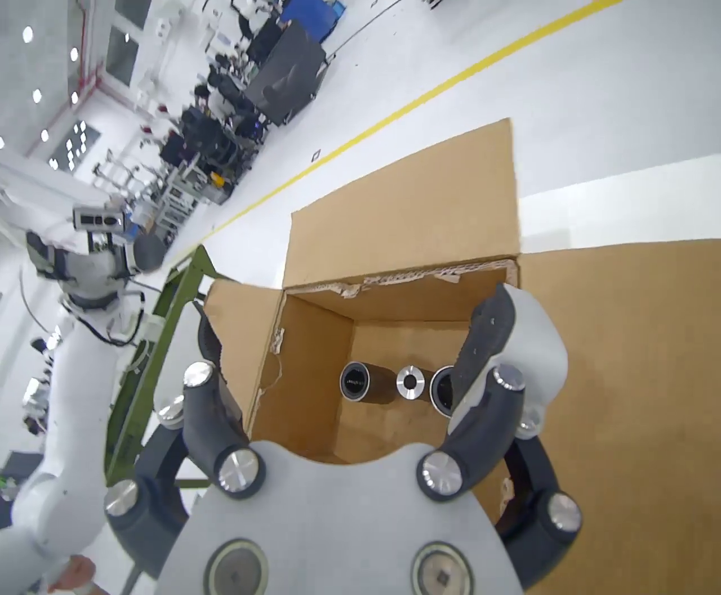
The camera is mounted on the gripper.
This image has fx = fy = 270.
- further back: point (301, 180) or the cylinders near (410, 382): Point (301, 180).
- point (483, 53) depth (from camera): 1.47m.
- point-to-point distance the cylinders near (410, 382)–point (301, 180): 2.45m.
- depth to point (148, 399): 0.71m.
- estimated depth of point (319, 151): 2.44m.
- point (383, 93) / point (319, 151) distance: 0.72m.
